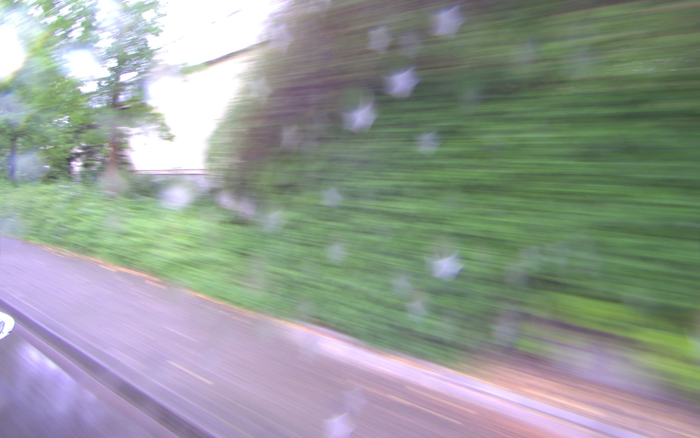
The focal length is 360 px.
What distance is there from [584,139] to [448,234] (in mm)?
1309

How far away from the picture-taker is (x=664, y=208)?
2.72 metres

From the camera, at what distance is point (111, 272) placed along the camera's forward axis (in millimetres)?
6432

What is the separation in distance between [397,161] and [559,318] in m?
2.05

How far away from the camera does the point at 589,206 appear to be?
2.90 metres

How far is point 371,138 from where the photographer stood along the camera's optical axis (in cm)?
385

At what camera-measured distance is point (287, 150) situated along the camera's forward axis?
202 inches

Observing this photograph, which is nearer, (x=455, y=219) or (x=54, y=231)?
(x=455, y=219)

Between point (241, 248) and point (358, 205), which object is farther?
point (241, 248)

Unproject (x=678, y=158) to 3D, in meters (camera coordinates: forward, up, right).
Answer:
(2.66, 0.50, 2.42)

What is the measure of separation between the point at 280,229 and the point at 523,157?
3260mm

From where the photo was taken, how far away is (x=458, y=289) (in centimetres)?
340

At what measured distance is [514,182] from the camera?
317cm

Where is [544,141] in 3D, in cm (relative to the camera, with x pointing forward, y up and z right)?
(298, 69, 160)

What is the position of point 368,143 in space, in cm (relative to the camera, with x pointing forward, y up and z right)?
(387, 88, 18)

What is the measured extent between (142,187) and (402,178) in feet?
39.7

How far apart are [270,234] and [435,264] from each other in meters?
2.80

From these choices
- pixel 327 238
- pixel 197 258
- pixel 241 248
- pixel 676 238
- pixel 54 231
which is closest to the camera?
pixel 676 238

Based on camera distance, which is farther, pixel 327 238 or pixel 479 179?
pixel 327 238

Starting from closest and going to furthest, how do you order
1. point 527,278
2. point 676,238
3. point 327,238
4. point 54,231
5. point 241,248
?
1. point 676,238
2. point 527,278
3. point 327,238
4. point 241,248
5. point 54,231

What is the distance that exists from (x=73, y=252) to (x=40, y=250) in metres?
0.73

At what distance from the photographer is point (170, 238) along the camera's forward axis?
7.40 m

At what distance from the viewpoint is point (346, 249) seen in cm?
408
